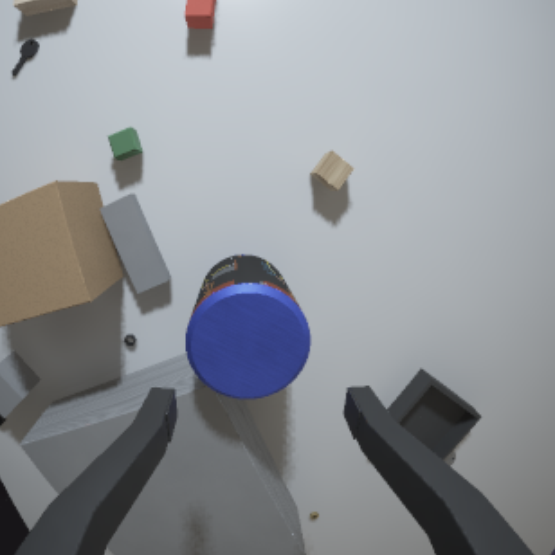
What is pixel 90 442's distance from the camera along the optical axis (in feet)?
0.80

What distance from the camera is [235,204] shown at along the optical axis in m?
0.30

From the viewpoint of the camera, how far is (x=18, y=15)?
0.23 m

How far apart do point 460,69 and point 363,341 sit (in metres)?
0.28

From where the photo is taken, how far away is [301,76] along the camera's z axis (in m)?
0.28

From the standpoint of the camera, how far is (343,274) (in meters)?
0.32

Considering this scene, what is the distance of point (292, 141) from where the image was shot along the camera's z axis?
0.29 metres

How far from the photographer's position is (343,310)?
327 millimetres

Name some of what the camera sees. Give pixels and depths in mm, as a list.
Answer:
- block (136, 244): 277 mm
- box (42, 253): 208 mm
- cube (8, 384): 264 mm
- can (247, 330): 205 mm
- tray (433, 413): 364 mm

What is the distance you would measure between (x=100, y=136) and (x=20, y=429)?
32.9cm

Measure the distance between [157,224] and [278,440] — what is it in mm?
242

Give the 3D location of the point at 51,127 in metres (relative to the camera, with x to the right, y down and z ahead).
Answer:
(-0.192, -0.136, 0.260)

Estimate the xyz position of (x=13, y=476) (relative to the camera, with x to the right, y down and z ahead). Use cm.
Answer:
(-33.1, 25.1, 33.1)

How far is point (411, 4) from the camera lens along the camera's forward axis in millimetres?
270
